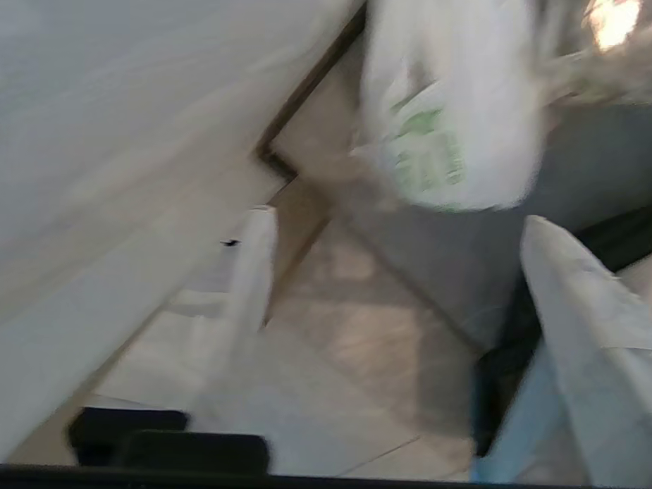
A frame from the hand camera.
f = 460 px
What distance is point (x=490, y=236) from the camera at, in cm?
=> 67.6 cm
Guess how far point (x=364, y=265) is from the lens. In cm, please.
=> 76.1 cm
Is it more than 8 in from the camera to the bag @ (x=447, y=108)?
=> yes
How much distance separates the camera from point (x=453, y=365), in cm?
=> 80.3 cm
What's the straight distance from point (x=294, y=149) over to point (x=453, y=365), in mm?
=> 462 mm
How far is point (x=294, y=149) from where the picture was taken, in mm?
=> 703 mm
